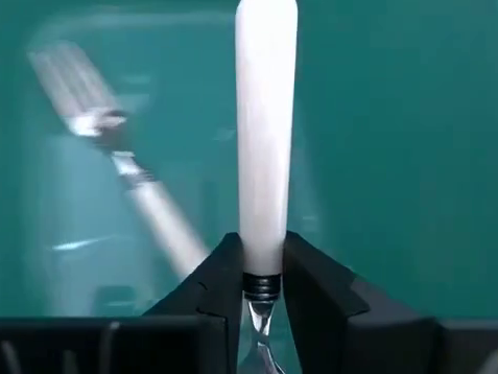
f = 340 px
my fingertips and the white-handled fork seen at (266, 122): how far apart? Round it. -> ~4 cm
